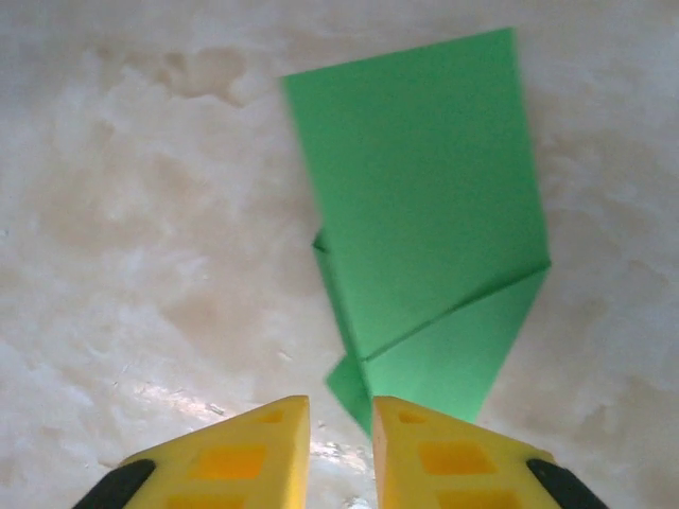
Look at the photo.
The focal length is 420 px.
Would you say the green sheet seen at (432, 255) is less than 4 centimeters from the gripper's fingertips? no
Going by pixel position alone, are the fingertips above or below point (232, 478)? above
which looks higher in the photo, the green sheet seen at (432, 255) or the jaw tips the green sheet seen at (432, 255)
